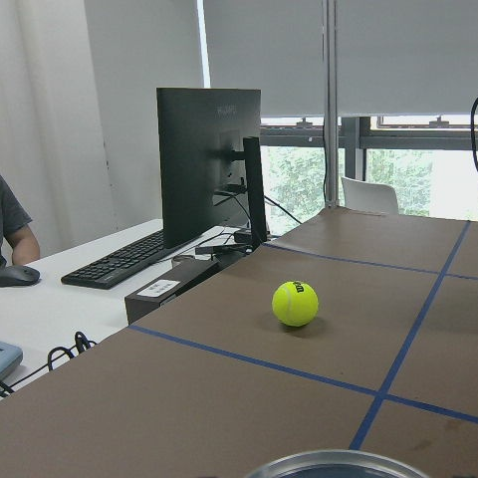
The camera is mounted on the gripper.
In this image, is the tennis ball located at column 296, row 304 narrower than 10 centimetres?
yep

